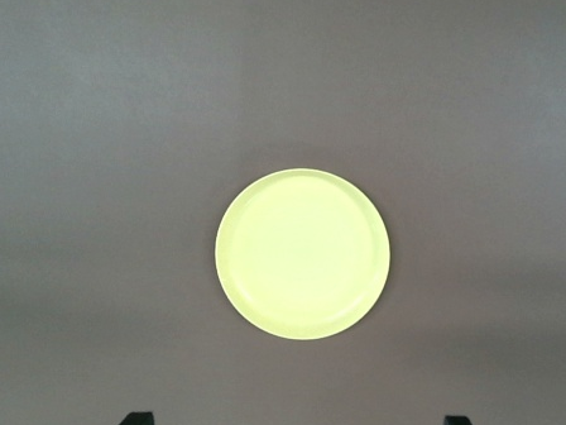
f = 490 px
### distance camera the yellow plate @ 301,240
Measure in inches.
21

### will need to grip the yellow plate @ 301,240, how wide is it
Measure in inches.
7

